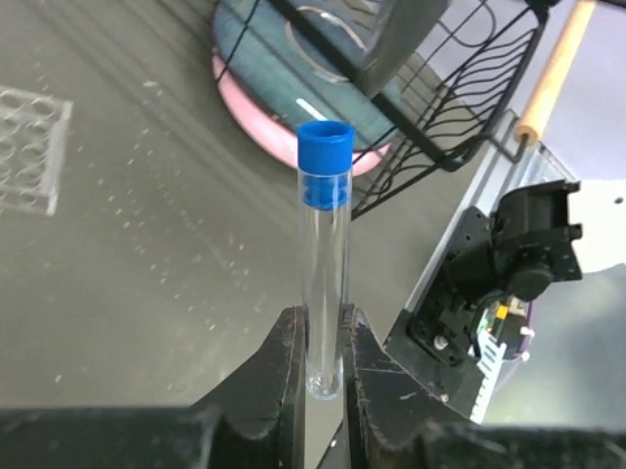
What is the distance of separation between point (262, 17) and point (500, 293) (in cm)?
33.6

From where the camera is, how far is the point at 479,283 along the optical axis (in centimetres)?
49.0

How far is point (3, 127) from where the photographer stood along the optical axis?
1.217 ft

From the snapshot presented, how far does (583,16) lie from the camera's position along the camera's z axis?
0.472 m

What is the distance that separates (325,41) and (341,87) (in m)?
0.117

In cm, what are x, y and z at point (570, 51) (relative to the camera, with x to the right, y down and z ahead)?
(21.6, -15.4, 42.7)

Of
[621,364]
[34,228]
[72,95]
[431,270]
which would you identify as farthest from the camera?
[621,364]

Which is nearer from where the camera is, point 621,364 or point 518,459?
point 518,459

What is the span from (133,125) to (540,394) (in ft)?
1.619

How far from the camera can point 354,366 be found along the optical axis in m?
0.097

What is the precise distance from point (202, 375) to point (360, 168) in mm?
236

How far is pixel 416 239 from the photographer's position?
54.3 centimetres

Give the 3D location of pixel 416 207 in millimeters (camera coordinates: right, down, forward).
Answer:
(114, -29, 560)

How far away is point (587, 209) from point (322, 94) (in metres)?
0.242

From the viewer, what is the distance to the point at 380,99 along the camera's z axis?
0.360 meters

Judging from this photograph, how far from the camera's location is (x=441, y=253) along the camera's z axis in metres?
0.551

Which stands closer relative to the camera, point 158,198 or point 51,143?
point 51,143

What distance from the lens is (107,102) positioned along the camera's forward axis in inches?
16.72

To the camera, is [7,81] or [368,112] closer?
[7,81]

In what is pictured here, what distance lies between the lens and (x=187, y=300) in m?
0.394

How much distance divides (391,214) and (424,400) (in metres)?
0.466

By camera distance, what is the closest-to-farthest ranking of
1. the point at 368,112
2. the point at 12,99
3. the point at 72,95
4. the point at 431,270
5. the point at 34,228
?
the point at 34,228 < the point at 12,99 < the point at 72,95 < the point at 368,112 < the point at 431,270

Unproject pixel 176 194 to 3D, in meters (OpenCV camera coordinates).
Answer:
(-0.112, -0.032, 0.424)
